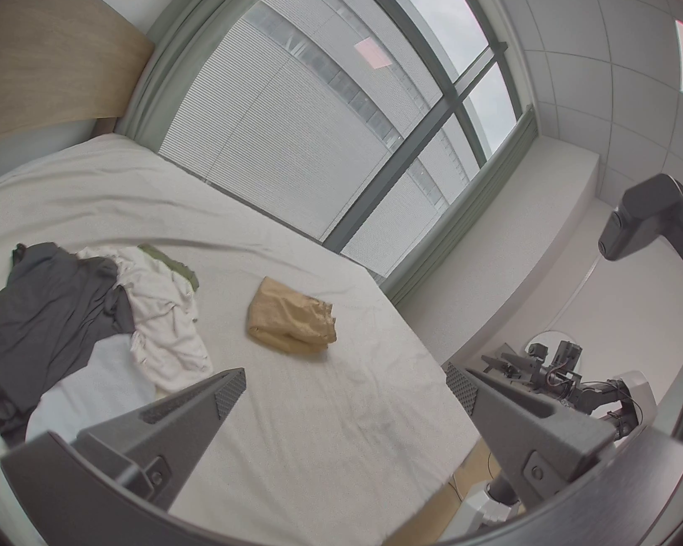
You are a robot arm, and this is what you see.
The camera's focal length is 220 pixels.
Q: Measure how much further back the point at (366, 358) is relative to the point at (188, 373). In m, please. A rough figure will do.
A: The point at (366, 358) sits 0.43 metres further back.
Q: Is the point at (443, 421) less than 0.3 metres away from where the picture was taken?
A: no
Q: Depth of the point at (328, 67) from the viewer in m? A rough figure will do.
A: Roughly 0.97 metres from the viewpoint.
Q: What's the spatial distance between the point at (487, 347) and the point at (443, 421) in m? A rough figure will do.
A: I get 1.99 metres.
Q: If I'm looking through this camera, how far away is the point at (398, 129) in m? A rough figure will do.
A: Close to 1.40 metres.
